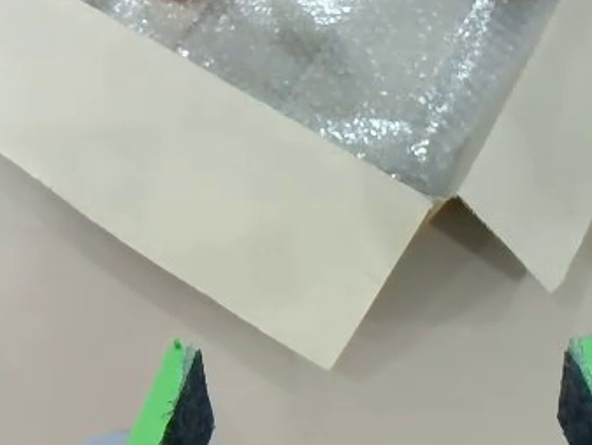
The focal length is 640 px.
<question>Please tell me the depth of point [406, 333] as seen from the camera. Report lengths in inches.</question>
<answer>16.7 in</answer>
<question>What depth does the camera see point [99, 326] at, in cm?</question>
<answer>42.8 cm</answer>
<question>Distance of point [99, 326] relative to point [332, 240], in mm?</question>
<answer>183 mm</answer>
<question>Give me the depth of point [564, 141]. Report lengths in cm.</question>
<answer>37.1 cm</answer>
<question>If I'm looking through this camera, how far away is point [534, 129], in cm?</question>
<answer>35.5 cm</answer>
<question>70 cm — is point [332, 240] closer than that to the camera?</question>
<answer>yes</answer>
